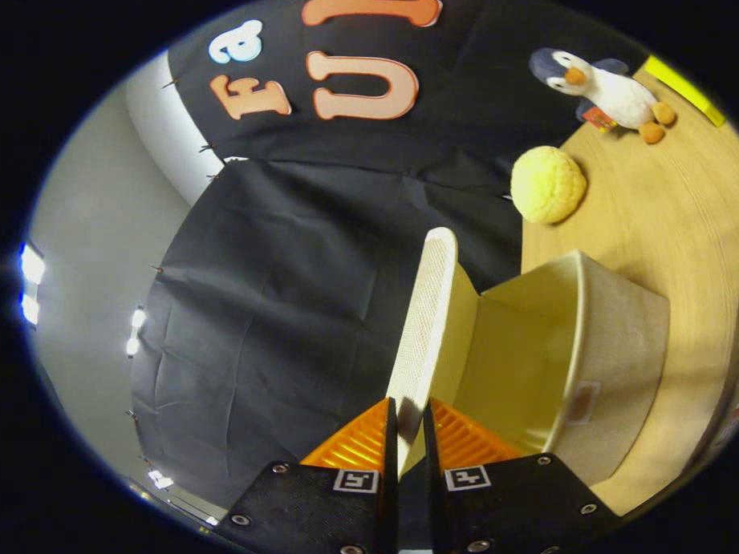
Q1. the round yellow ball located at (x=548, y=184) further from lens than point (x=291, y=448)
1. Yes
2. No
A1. 2. No

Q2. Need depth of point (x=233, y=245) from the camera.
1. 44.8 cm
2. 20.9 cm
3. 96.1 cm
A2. 3. 96.1 cm

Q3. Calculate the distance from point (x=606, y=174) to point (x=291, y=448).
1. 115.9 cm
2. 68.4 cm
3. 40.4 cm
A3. 1. 115.9 cm

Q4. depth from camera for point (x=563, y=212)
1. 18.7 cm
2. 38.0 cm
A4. 2. 38.0 cm

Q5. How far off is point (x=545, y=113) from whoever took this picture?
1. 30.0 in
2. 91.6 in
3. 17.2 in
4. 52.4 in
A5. 3. 17.2 in

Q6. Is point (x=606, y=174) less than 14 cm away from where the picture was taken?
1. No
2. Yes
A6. 1. No

